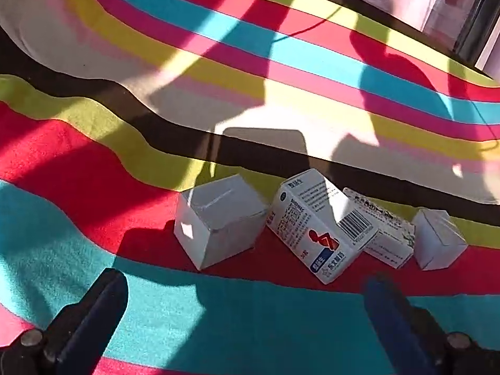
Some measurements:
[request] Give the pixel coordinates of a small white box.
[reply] column 439, row 241
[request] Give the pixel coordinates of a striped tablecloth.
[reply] column 31, row 191
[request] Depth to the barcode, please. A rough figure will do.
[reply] 20 centimeters
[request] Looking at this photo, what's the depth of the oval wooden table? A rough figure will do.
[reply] I don't see an oval wooden table.
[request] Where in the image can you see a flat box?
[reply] column 387, row 236
